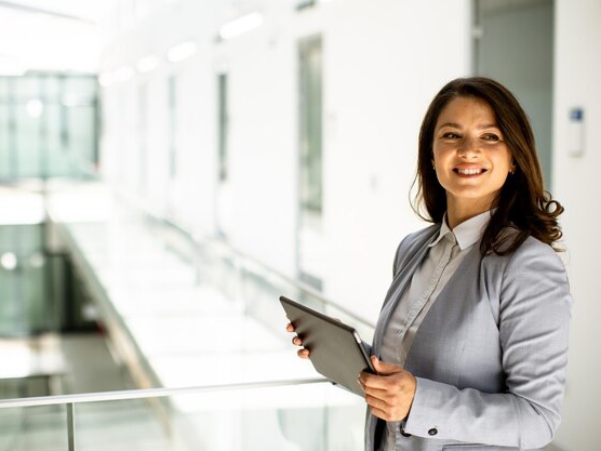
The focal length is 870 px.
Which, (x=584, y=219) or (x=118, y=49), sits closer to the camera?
(x=584, y=219)

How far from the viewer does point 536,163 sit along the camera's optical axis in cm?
200

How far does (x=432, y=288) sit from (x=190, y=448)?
7.40ft

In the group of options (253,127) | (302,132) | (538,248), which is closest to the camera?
(538,248)

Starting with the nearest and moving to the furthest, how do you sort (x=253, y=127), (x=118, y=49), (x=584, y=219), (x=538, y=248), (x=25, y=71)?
(x=538, y=248) < (x=584, y=219) < (x=253, y=127) < (x=118, y=49) < (x=25, y=71)

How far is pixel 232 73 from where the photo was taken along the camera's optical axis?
48.5 feet

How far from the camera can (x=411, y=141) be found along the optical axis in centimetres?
801

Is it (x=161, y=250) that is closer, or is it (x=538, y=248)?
(x=538, y=248)

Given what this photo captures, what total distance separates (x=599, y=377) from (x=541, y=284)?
3823 millimetres

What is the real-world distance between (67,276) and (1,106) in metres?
9.92

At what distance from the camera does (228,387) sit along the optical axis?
121 inches

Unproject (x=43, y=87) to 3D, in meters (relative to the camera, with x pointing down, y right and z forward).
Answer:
(-6.39, -11.85, 40.33)

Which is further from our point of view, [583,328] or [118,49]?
[118,49]

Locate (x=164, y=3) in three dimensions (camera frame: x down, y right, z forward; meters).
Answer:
(-5.38, -3.30, 21.22)

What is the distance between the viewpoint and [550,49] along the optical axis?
6053 millimetres

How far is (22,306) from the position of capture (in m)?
35.8

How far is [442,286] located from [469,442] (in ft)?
1.21

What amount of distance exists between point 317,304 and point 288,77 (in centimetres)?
644

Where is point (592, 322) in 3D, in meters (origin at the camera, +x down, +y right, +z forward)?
(0.60, 1.80, 5.38)

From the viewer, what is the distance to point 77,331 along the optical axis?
117ft

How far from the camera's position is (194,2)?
17.8m

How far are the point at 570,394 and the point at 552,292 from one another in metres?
4.11

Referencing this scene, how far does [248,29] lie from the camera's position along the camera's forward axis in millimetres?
13626
